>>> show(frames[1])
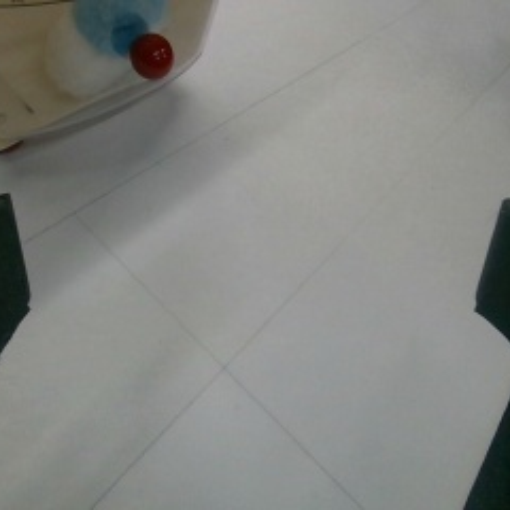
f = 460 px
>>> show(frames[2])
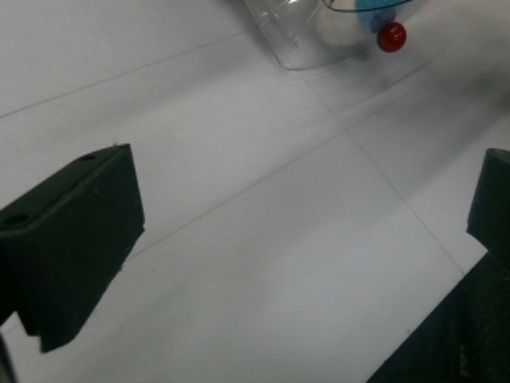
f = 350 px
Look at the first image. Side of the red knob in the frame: left.
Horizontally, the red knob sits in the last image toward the right.
